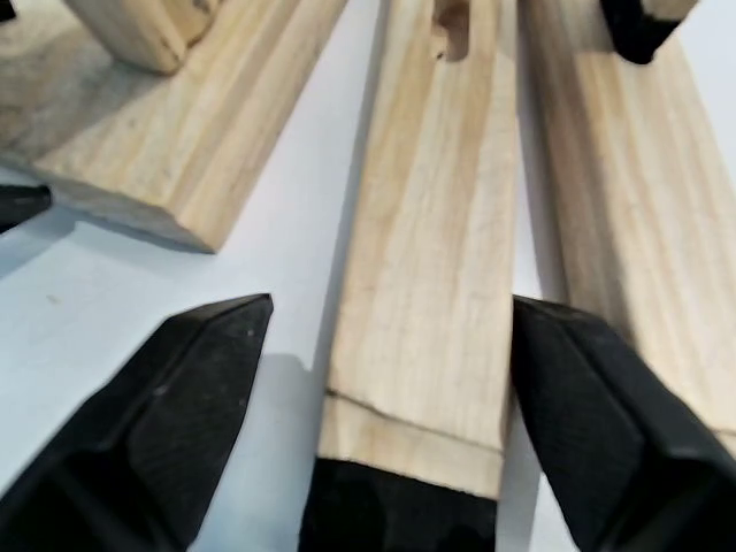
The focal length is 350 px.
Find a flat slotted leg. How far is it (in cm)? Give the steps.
Pixel: (432, 253)
Endpoints: (346, 269), (511, 288)
Span in pixels = √((511 − 346)² + (288 − 269)²) = 166 px
Actual span ≈ 4.1 cm
Depth = focal length × actual span / span in pixels = 350 × 4.1 / 166 = 8.6 cm
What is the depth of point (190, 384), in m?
0.06
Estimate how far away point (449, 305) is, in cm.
8.4
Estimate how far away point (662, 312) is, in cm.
8.4
